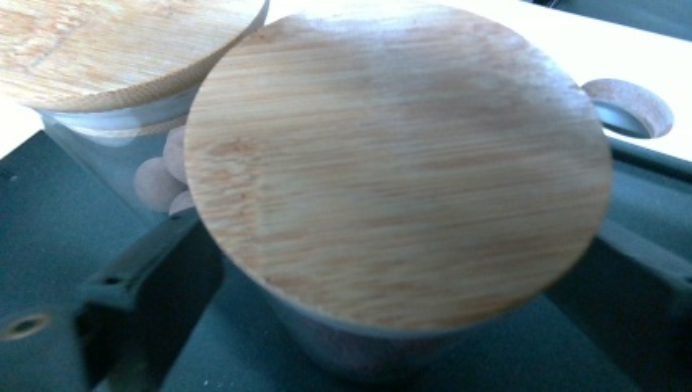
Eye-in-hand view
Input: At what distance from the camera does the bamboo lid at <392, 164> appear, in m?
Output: around 0.048 meters
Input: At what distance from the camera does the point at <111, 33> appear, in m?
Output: around 0.072 meters
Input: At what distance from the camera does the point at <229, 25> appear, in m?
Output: around 0.073 meters
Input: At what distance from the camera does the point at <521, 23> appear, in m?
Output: around 0.239 meters
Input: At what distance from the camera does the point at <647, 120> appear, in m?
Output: around 0.202 meters
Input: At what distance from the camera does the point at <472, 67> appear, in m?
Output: around 0.058 meters
